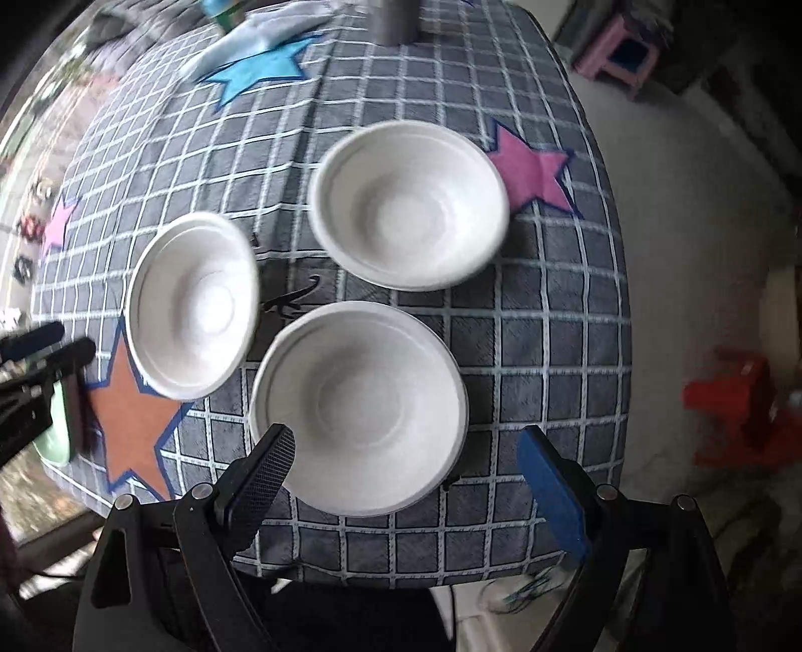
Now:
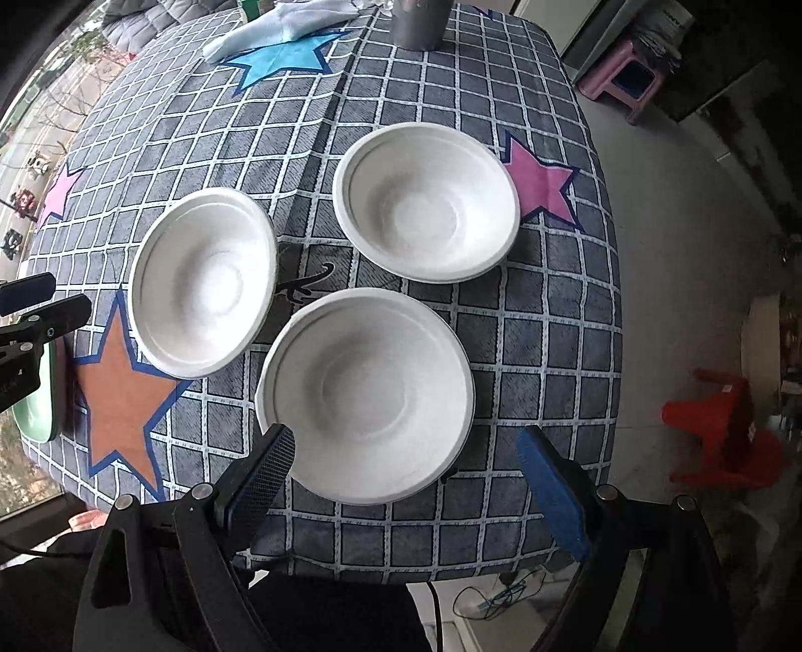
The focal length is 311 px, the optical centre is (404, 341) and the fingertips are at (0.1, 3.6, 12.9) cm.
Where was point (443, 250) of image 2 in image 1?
[433, 251]
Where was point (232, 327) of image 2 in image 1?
[226, 347]
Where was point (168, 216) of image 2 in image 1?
[156, 242]
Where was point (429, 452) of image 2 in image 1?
[426, 460]
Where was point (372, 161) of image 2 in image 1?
[352, 166]
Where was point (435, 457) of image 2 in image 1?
[432, 466]
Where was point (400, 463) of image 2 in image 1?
[398, 472]
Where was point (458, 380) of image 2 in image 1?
[450, 388]
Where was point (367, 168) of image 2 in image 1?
[347, 174]
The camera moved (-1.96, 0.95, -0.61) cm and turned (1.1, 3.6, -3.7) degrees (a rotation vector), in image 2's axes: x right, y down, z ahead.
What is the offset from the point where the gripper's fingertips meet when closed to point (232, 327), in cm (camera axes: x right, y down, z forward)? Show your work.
In image 1: (226, 347)
Lens distortion: too large to triangulate
Depth by eye ≈ 20.0 cm
Right of the camera ≈ -12.4 cm
Down from the camera ≈ -1.0 cm
Offset = (right, down, depth) − fingertips = (-12.4, -1.0, 20.0) − (0.1, 3.6, 12.9) = (-12.5, -4.6, 7.1) cm
Would the fingertips close on that exact spot? no
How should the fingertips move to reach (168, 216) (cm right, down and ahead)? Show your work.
In image 1: (156, 242)
Lens distortion: too large to triangulate
Depth by eye ≈ 16.7 cm
Right of the camera ≈ -17.6 cm
Down from the camera ≈ -9.3 cm
Offset = (right, down, depth) − fingertips = (-17.6, -9.3, 16.7) − (0.1, 3.6, 12.9) = (-17.7, -12.9, 3.8) cm
Would the fingertips close on that exact spot? no
